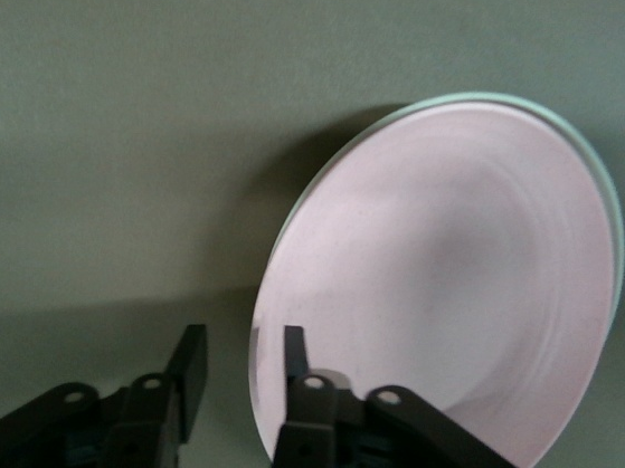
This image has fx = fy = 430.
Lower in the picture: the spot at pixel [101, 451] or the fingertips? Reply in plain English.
In the picture, the spot at pixel [101, 451] appears lower than the fingertips.
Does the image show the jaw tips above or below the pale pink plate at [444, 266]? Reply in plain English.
In the image, the jaw tips are below the pale pink plate at [444, 266].
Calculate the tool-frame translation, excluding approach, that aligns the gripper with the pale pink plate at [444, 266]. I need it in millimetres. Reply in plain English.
The alignment correction needed for the pale pink plate at [444, 266] in the gripper frame is 93 millimetres to the right and 29 millimetres up.
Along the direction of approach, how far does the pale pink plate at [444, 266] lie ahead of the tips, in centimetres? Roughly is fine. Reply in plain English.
The forward distance from the fingertips along the approach axis to the pale pink plate at [444, 266] is 4 centimetres.
